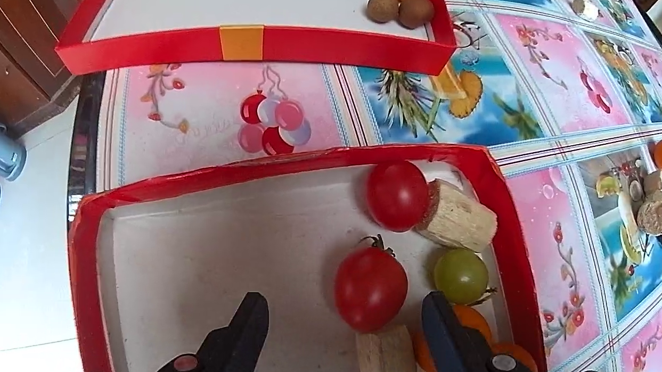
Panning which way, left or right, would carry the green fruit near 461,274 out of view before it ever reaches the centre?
left
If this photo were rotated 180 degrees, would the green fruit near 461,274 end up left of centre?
yes
